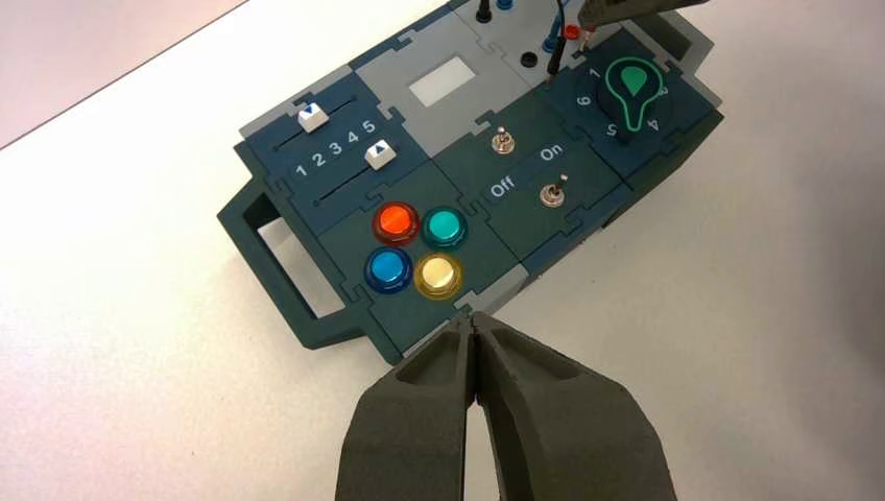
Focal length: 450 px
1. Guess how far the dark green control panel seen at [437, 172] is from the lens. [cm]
Along the camera's viewing axis, the dark green control panel seen at [437, 172] is 32.4 cm out.
